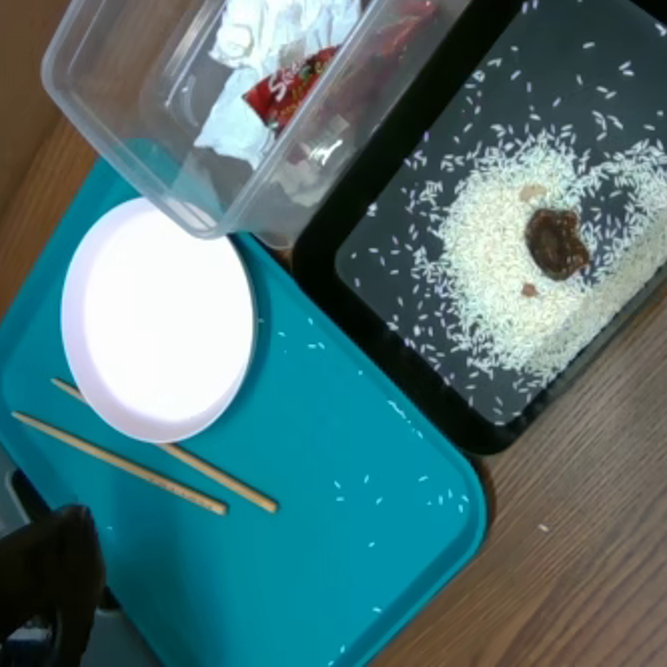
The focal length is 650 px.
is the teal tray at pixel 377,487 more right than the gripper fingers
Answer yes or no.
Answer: No
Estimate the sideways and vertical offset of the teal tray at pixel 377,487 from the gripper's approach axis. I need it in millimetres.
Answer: Left by 24 millimetres, down by 231 millimetres
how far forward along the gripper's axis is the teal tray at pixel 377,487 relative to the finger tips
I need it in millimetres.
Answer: Approximately 284 millimetres
